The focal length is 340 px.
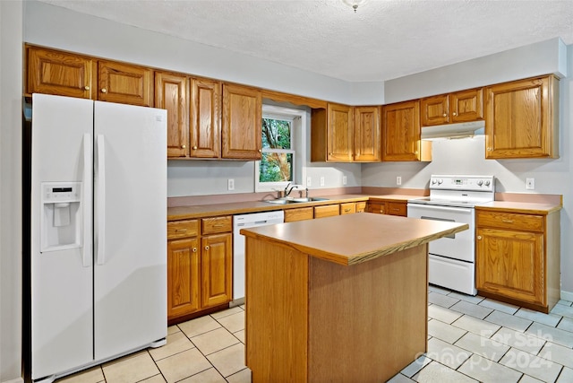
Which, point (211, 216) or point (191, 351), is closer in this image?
point (191, 351)

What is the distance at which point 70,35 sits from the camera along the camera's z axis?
2.46 metres

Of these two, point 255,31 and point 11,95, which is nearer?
point 11,95

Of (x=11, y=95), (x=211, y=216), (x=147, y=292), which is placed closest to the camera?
(x=11, y=95)

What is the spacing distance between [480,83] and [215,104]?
2.74 metres

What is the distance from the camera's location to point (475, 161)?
3.81 m

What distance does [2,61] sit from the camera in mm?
1898

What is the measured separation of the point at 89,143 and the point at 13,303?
3.31 feet

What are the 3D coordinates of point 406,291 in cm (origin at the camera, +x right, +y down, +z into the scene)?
(75, 63, 210)

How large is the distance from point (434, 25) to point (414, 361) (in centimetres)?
256

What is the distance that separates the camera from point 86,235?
2070 mm

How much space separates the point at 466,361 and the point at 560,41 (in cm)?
291

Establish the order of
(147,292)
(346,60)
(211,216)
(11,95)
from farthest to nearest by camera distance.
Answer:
(346,60) > (211,216) > (147,292) > (11,95)

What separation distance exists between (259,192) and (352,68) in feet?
5.92

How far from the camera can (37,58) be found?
7.68ft

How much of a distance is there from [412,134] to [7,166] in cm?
391

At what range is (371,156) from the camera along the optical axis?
452cm

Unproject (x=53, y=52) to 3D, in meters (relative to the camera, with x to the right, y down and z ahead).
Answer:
(-1.66, -0.99, 2.40)

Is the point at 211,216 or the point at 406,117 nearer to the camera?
the point at 211,216

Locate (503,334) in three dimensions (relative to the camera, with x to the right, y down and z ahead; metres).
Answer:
(1.66, 1.09, 2.58)

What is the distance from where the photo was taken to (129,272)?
2252mm

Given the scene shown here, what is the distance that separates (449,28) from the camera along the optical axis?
2.81 metres

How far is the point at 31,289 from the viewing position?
6.31 feet
